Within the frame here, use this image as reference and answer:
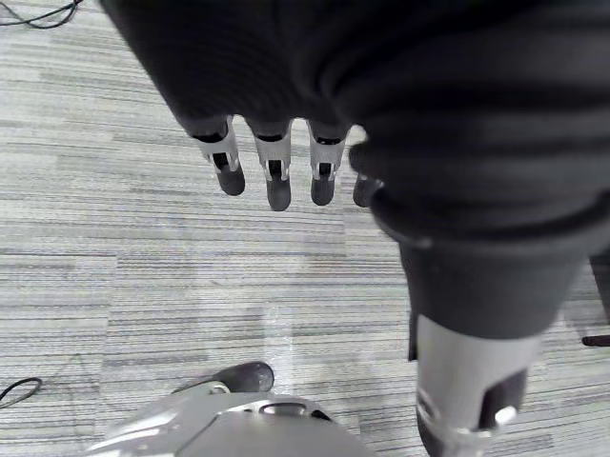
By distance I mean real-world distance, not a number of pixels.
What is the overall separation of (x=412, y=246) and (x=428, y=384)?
4.6 cm

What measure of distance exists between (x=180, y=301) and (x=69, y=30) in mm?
633

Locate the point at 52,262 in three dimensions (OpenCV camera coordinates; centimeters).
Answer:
(-44.8, 4.0, 49.5)

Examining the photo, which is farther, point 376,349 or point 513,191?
point 376,349

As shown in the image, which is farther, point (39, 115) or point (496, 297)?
point (39, 115)

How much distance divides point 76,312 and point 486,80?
62.9 centimetres

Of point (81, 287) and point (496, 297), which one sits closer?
point (496, 297)

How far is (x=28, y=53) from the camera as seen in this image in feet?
1.88

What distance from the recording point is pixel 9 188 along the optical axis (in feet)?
1.66

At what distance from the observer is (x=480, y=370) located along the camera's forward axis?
2.75 inches

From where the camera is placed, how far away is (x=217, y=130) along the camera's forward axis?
0.419ft

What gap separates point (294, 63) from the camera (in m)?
0.07

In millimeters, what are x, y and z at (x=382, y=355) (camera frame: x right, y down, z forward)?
(139, 232, 571)

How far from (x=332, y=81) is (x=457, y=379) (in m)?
0.08

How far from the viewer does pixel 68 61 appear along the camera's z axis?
587 millimetres

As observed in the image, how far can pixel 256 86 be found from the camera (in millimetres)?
83

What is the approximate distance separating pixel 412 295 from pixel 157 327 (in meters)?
0.54

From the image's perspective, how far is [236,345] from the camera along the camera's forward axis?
0.52m

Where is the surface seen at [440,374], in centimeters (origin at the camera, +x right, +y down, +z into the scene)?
(3.5, 3.7, 7.8)

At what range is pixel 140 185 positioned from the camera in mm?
555

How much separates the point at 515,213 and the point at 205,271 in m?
0.55
